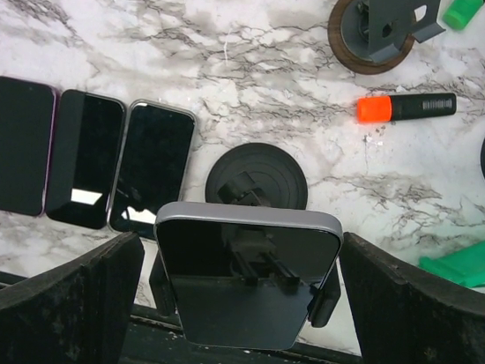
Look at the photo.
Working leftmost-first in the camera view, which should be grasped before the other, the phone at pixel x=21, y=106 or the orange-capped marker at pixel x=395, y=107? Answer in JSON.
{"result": "the phone"}
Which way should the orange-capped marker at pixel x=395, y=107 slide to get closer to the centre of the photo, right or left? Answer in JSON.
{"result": "left"}
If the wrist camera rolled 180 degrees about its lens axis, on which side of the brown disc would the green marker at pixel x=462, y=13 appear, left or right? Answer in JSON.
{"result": "left"}
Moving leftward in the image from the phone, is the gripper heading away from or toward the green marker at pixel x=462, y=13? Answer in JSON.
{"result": "away from"}
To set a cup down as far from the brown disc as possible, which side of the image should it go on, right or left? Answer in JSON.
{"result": "left"}
